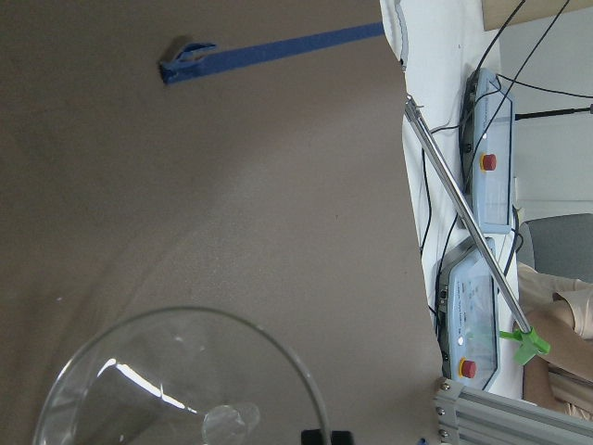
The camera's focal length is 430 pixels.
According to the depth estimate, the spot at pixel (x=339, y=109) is 31 cm from the camera.
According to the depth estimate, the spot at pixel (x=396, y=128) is 37 cm from the camera.
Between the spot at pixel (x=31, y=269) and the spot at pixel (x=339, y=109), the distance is 22 cm.
